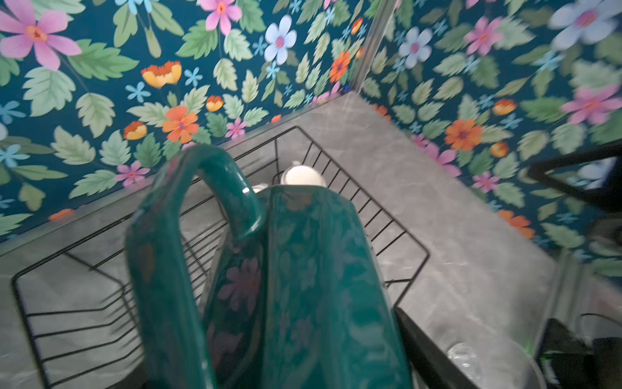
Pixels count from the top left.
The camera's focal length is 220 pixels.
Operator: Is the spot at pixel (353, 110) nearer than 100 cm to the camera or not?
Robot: yep
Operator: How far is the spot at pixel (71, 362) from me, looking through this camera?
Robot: 29.5 cm
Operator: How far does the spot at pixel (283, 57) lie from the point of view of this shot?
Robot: 50.7 cm
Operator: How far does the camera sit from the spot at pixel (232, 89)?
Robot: 47.1 cm
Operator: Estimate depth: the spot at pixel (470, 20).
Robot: 48.3 cm
